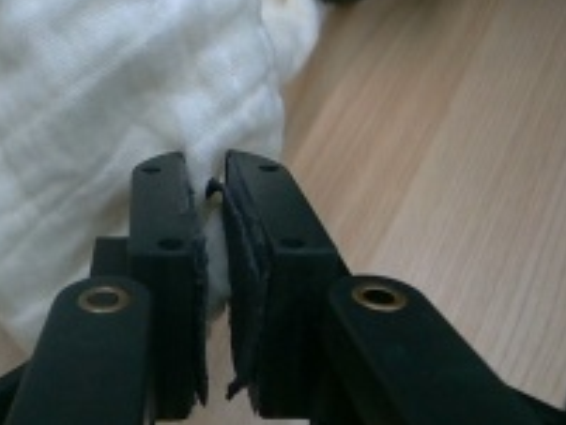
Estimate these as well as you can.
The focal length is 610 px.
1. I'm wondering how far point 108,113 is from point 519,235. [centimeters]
Approximately 10.8 cm.
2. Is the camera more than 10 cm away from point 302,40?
Yes.
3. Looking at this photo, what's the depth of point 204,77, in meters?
Approximately 0.111 m.
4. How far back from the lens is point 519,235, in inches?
Approximately 6.4 in.
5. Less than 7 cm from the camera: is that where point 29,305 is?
No.
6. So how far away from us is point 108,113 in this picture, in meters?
Approximately 0.101 m.
